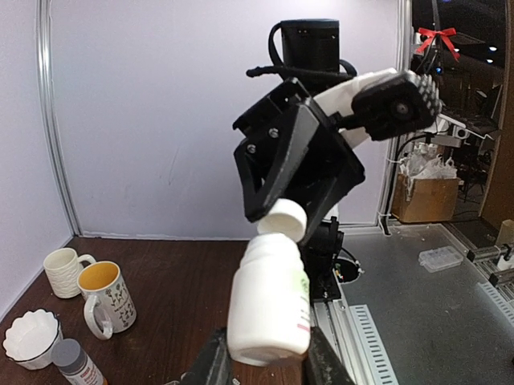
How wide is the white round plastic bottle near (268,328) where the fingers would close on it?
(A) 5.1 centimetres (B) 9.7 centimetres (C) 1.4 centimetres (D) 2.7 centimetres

(D) 2.7 centimetres

